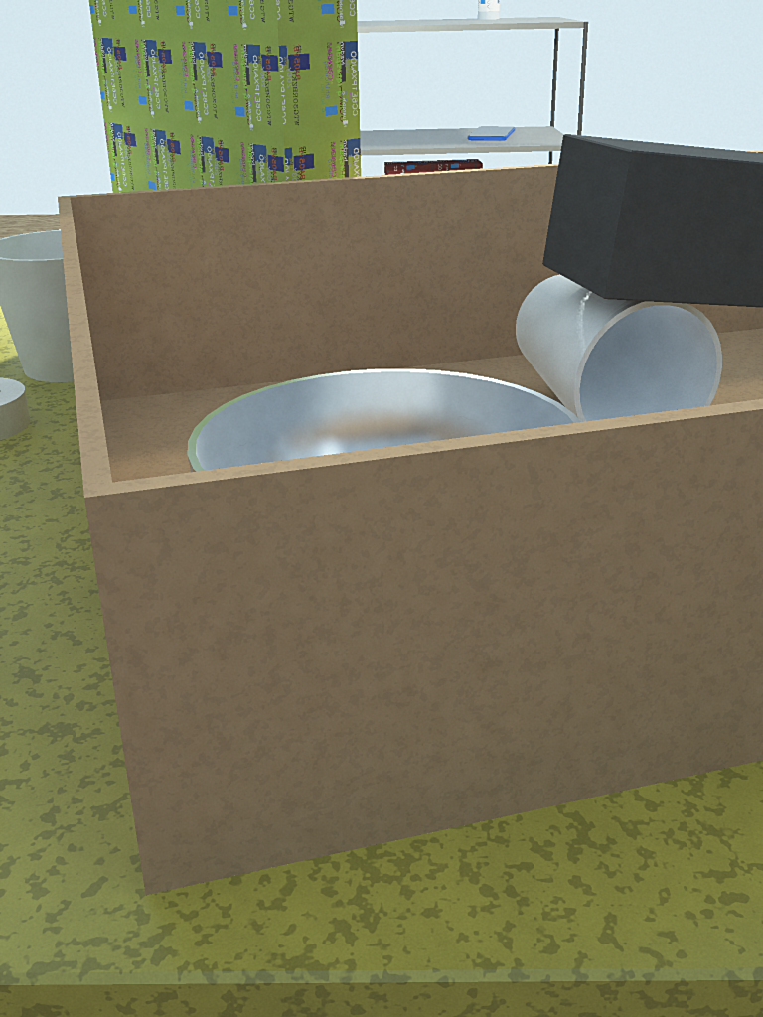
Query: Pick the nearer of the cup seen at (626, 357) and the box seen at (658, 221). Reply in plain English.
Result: It's the box.
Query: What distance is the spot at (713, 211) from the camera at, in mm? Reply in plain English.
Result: The spot at (713, 211) sits about 494 mm away.
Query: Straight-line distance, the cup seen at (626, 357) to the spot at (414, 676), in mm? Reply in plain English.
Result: 366 mm or so.
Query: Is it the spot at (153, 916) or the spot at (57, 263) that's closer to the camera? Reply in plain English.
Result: The spot at (153, 916) is nearer the lens.
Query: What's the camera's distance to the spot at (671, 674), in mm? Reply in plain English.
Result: That's 314 mm.
